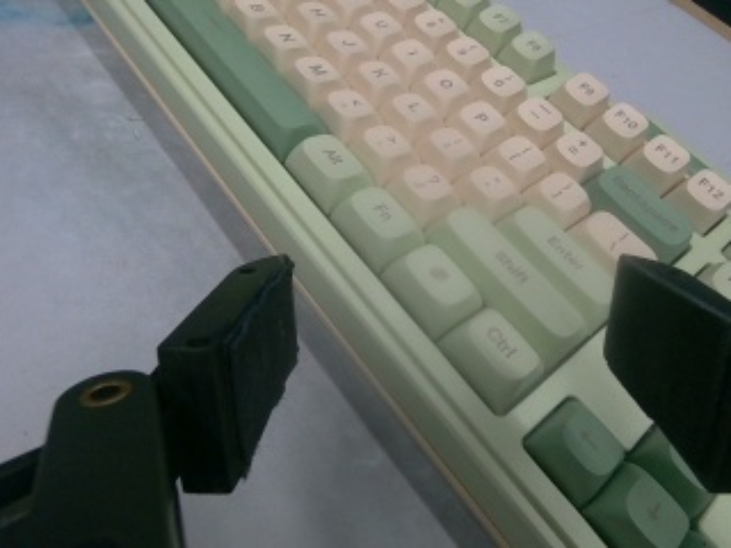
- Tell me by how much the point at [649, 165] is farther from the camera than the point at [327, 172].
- 0.022 m
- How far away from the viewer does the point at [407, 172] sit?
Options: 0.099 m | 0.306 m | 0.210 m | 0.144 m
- 0.144 m
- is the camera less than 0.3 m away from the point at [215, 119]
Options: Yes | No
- Yes
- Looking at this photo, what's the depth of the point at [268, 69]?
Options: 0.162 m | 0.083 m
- 0.162 m
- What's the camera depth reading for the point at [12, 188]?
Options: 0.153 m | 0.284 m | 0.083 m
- 0.153 m
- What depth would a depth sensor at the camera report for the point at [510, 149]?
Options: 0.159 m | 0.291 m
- 0.159 m
